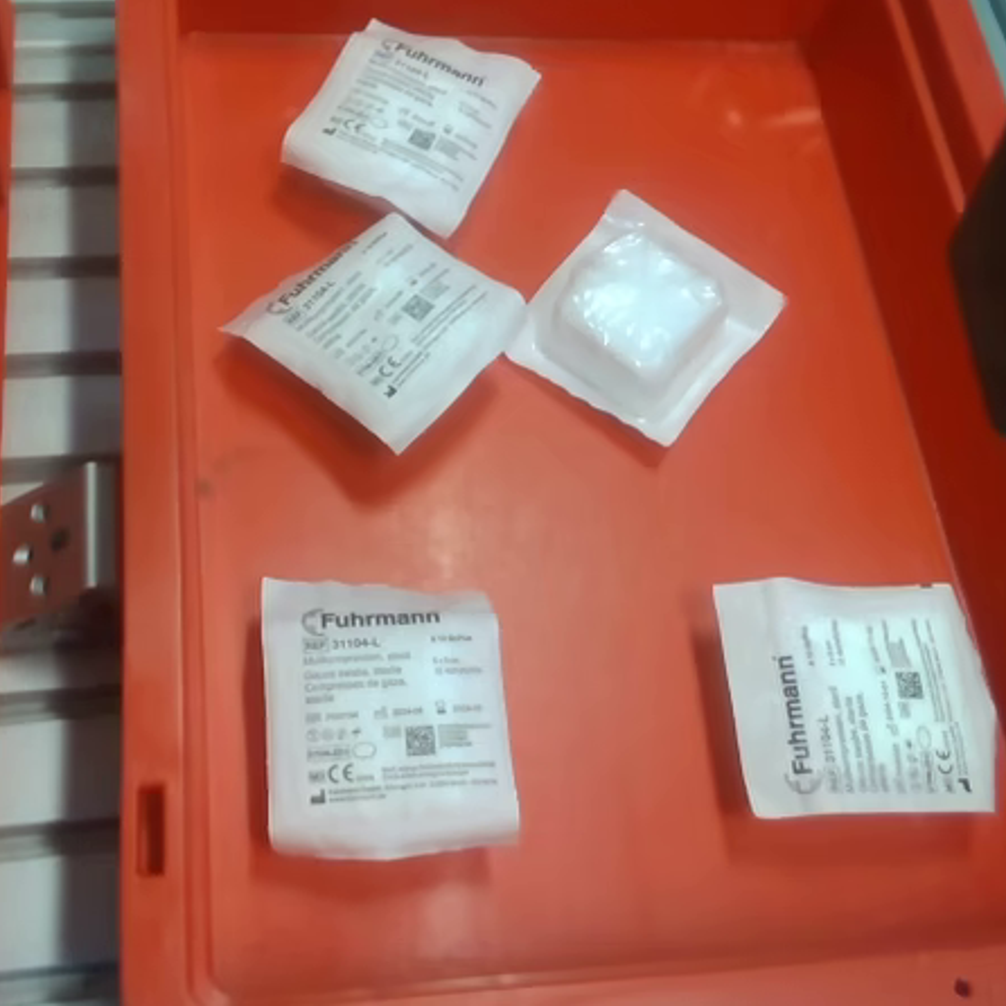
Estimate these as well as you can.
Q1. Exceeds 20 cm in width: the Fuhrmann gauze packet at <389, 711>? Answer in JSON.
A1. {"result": false}

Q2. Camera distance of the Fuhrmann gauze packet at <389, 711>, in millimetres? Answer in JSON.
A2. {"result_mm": 397}

